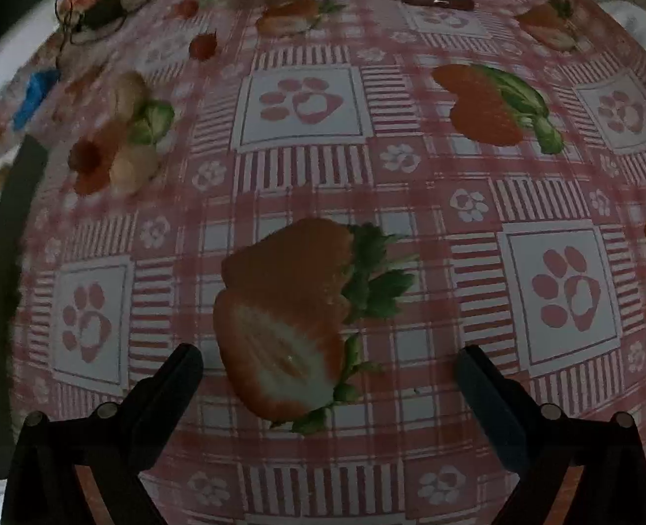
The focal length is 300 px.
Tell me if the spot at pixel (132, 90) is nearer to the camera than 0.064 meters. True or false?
false
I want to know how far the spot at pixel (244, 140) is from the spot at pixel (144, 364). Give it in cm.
~12.3 centimeters
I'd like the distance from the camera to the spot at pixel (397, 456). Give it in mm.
~99 millimeters
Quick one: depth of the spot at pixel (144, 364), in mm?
~117 millimeters
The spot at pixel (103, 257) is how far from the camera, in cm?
~13.7 centimeters
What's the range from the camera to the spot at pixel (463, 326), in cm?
~11.3 centimeters
